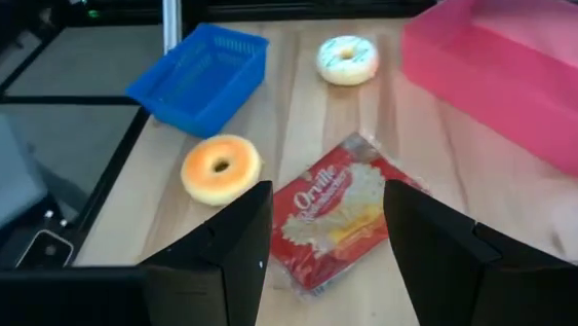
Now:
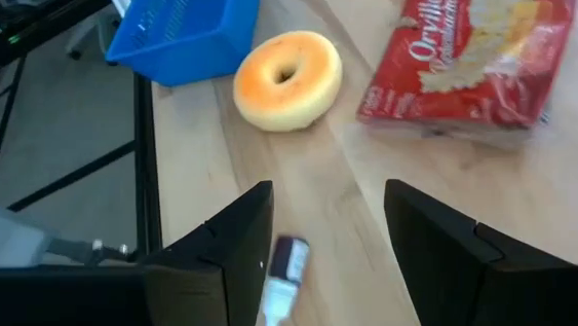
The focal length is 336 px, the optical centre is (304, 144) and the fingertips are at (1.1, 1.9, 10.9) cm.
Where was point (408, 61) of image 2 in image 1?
[290, 202]
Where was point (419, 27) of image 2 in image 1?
[311, 184]
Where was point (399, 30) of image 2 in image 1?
[298, 179]
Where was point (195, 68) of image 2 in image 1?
[180, 121]
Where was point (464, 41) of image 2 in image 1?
[327, 210]
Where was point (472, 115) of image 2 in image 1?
[285, 262]
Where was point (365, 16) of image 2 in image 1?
[299, 149]
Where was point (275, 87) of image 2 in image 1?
[207, 173]
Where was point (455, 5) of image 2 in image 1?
[340, 182]
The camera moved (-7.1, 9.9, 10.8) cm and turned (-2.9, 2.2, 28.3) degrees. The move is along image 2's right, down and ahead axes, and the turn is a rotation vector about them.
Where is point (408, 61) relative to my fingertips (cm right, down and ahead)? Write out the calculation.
In image 1: (290, 202)
Lens distortion: small
With the camera's turn undone = (290, 202) rotated by (2.9, -2.2, -28.3) degrees = (303, 188)
Parallax in y = 188 - 61 = 127 px
Pixels from centre = 188 - 144 = 44 px
Depth = (focal length · move down - pixels from centre · move ahead) / parallax = (336 · 9.9 - 44 · 10.8) / 127 = (3326.4 - 475.2) / 127 = 2851.2 / 127 = 22.5 cm
Right of the camera = (x - centre x) · depth / focal length = (408 - 304) · 22.5 / 336 = 7.0 cm
Down from the camera = (y - centre y) · depth / focal length = (61 - 144) · 22.5 / 336 = -5.6 cm
Offset = (right, down, depth) - fingertips = (7.0, -5.6, 22.5) - (1.1, 1.9, 10.9) = (5.9, -7.5, 11.6) cm
Between the fingers? no
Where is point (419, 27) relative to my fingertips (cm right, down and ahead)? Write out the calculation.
In image 1: (311, 184)
Lens distortion: small
With the camera's turn undone = (311, 184) rotated by (2.9, -2.2, -28.3) degrees = (313, 163)
Parallax in y = 163 - 27 = 136 px
Pixels from centre = 163 - 144 = 19 px
Depth = (focal length · move down - pixels from centre · move ahead) / parallax = (336 · 9.9 - 19 · 10.8) / 136 = (3326.4 - 205.2) / 136 = 3121.2 / 136 = 22.9 cm
Right of the camera = (x - centre x) · depth / focal length = (419 - 304) · 22.9 / 336 = 7.8 cm
Down from the camera = (y - centre y) · depth / focal length = (27 - 144) · 22.9 / 336 = -8.0 cm
Offset = (right, down, depth) - fingertips = (7.8, -8.0, 22.9) - (1.1, 1.9, 10.9) = (6.7, -9.9, 12.0) cm
Between the fingers? no
